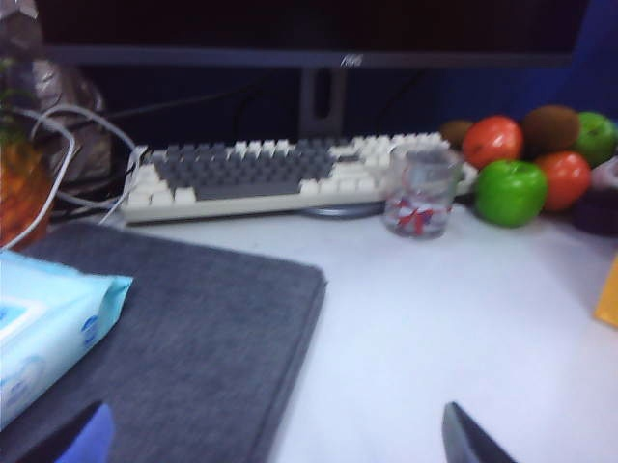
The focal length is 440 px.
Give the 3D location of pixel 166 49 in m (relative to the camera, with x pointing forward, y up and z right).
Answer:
(0.445, 0.185, -0.152)

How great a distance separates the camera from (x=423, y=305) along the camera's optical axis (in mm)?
390

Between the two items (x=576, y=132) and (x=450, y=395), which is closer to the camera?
(x=450, y=395)

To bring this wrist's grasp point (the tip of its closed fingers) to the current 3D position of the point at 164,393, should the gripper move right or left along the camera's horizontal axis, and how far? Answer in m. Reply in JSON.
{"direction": "left", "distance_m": 0.084}

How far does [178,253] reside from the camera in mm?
398

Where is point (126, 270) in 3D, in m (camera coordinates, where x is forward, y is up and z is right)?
(0.371, -0.032, -0.161)

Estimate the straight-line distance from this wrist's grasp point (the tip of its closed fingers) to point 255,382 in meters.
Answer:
0.196

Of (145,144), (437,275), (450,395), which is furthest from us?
(145,144)

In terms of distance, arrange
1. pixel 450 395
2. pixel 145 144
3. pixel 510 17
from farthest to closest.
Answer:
pixel 145 144 → pixel 510 17 → pixel 450 395

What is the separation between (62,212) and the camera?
0.473 metres

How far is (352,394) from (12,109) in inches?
16.14

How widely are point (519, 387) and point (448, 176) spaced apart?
0.229 metres

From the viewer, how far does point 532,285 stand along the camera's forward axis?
42.3 cm

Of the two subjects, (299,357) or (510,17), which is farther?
(510,17)

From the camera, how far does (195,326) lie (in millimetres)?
319

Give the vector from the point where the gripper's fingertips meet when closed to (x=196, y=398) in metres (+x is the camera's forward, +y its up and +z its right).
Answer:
(0.172, -0.063, -0.064)

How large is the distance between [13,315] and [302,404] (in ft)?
0.603

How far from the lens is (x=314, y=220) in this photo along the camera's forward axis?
519 millimetres

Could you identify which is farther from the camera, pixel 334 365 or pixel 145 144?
pixel 145 144

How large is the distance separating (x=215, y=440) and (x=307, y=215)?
12.43 inches

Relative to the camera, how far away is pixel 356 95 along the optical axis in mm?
649

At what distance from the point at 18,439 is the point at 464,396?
271 millimetres

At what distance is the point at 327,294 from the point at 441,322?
0.101 meters

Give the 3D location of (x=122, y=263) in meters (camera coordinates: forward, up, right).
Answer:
(0.379, -0.027, -0.168)

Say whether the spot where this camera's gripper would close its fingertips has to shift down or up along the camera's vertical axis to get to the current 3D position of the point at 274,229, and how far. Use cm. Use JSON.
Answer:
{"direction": "up", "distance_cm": 4.2}

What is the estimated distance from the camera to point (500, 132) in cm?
56.3

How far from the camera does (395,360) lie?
1.083ft
